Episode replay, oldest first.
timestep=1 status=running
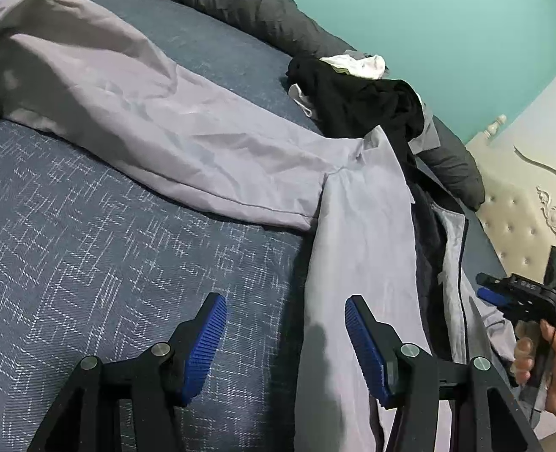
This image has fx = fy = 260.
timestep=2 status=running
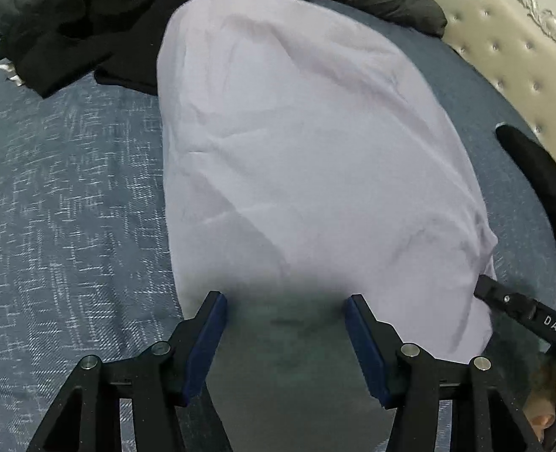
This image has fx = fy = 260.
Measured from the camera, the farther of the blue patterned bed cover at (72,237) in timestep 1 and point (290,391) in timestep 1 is point (290,391) in timestep 1.
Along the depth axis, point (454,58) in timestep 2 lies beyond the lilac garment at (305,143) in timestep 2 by 424 mm.
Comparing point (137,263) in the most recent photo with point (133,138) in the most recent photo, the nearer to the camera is point (137,263) in the most recent photo.
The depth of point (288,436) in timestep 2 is 102 mm.
